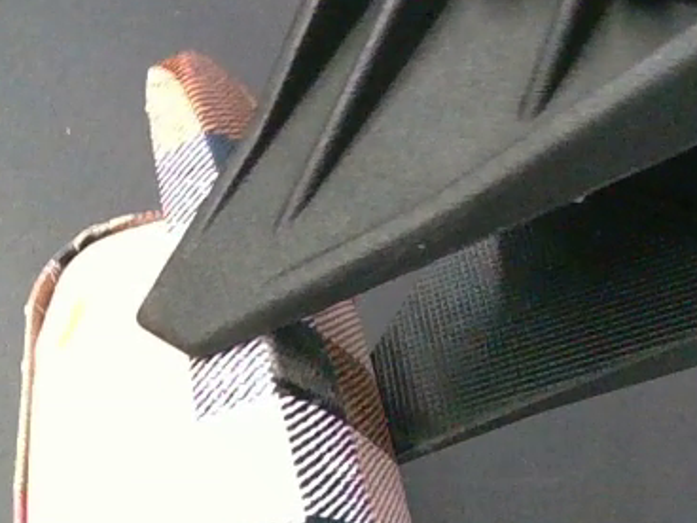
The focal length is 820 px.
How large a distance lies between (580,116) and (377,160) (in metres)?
0.03

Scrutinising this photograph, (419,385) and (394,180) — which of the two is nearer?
(394,180)

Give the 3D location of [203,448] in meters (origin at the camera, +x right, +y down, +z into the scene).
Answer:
(-0.019, 0.024, 0.104)

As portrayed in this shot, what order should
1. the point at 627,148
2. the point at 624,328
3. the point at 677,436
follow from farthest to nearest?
the point at 677,436 > the point at 624,328 > the point at 627,148

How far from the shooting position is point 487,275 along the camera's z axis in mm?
167

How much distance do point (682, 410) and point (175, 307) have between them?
26.1 centimetres

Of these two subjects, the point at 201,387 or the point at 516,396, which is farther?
the point at 516,396

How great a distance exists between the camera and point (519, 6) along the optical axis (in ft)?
0.35

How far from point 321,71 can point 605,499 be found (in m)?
0.22

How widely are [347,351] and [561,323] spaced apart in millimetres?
54

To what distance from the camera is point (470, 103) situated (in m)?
0.10

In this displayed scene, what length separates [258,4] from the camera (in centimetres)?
37.3

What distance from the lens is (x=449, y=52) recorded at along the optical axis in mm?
107

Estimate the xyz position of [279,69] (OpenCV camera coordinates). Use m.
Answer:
(-0.009, -0.026, 0.114)

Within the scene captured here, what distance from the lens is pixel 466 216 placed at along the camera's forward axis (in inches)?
3.86

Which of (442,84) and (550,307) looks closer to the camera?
(442,84)

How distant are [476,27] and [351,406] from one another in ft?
0.17

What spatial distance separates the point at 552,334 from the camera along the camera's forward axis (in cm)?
15.6

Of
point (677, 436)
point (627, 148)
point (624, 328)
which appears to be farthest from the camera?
point (677, 436)

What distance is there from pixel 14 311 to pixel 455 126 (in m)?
0.21

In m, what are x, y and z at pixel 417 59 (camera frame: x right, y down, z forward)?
(0.009, -0.026, 0.108)

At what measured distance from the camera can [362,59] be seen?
0.11m

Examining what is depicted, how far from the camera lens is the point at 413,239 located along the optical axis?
0.325ft
